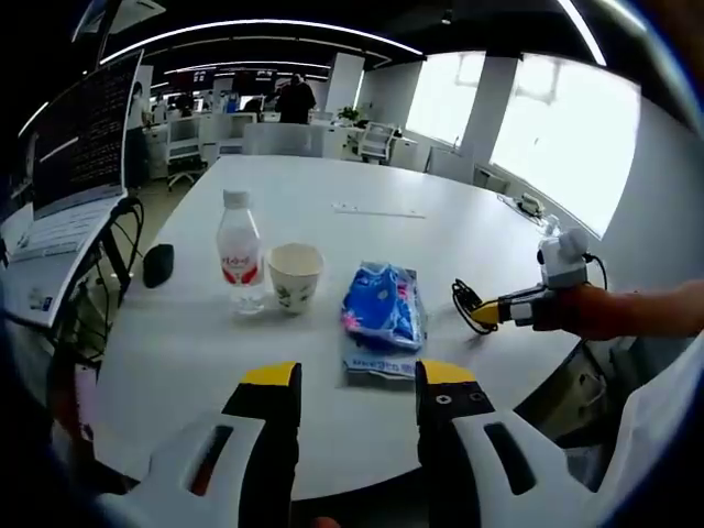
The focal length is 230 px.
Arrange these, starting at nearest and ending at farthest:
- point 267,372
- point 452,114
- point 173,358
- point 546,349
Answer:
point 267,372
point 173,358
point 546,349
point 452,114

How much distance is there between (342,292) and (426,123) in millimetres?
4293

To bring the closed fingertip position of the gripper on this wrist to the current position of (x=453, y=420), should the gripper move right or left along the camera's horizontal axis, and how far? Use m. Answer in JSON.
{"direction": "right", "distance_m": 0.035}

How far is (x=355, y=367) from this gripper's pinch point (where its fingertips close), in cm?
13.7

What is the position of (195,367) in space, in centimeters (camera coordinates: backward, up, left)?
(-20.6, -12.6, 19.5)

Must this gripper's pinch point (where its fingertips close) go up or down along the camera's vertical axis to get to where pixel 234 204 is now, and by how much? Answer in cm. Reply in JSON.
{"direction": "up", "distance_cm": 10.8}

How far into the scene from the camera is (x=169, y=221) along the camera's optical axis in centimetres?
41.2

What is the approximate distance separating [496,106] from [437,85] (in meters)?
1.535

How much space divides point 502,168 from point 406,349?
2971mm

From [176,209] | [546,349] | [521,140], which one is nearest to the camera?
[546,349]

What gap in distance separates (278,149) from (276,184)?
492 millimetres

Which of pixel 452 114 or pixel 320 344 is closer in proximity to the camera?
pixel 320 344

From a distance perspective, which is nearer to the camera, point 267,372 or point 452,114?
point 267,372

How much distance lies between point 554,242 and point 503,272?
1.164ft

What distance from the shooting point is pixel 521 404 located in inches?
9.42

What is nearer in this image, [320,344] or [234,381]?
[234,381]

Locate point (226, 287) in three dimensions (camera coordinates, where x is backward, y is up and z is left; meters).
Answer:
(-0.318, -0.039, 0.206)

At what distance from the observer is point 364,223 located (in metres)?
0.576

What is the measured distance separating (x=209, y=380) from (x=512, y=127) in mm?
3356

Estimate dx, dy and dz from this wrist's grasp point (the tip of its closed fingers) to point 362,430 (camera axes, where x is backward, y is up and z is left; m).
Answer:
(-0.078, -0.131, -0.007)

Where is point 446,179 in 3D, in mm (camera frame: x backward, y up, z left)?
(-1298, 508, -538)

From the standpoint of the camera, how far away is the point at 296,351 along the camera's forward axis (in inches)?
10.52

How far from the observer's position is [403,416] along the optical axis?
0.732ft

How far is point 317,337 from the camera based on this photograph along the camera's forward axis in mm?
291

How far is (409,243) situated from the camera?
1.784 ft

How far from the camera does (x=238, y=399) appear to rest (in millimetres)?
69

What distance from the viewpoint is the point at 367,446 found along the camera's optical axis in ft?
0.619
